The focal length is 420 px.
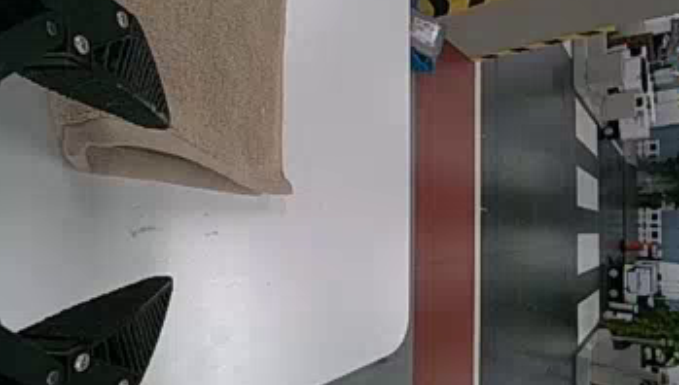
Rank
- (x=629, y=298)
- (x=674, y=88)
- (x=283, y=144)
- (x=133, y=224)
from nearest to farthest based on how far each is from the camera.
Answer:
(x=133, y=224) → (x=283, y=144) → (x=629, y=298) → (x=674, y=88)

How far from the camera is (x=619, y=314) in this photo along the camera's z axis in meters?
7.766

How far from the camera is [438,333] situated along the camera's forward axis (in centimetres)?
254.3

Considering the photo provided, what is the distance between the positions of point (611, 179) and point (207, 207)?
10.344m

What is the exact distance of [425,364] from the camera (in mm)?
2400

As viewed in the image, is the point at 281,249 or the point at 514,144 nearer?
the point at 281,249

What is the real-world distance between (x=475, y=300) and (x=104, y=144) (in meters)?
3.097

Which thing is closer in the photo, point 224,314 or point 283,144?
point 224,314

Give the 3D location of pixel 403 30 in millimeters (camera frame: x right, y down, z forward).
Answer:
(75, -190, 500)

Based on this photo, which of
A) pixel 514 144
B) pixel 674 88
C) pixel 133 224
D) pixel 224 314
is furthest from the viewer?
pixel 674 88

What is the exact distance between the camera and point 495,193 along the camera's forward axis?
11.054 feet

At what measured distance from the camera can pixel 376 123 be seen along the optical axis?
45.0 cm

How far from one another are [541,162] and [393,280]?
4570mm

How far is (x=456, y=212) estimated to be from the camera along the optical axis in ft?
9.166

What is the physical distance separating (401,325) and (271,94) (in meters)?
0.300

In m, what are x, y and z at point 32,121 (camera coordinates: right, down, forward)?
(-0.153, -0.035, 0.204)

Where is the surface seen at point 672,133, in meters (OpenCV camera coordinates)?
(8.732, -1.558, 11.326)

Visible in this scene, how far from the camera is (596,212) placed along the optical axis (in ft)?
23.674

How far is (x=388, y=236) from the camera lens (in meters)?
0.462

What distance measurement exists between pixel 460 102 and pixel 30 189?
290.7 cm

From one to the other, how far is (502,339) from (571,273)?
2.686 m

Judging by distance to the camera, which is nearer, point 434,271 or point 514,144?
point 434,271

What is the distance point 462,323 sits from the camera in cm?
281.7
